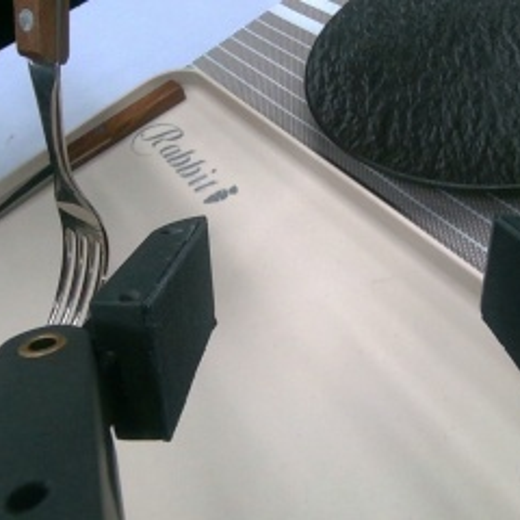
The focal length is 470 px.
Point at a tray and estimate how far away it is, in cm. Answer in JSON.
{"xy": [365, 414], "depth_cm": 17.8}
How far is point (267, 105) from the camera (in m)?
0.302
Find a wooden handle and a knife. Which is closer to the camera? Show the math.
Wooden handle: pixel (37, 44), depth: about 13.8 cm
Knife: pixel (167, 94), depth: about 31.5 cm
Depths: 13.8 < 31.5
Answer: wooden handle
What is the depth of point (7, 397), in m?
0.061
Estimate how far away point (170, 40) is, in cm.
38.0
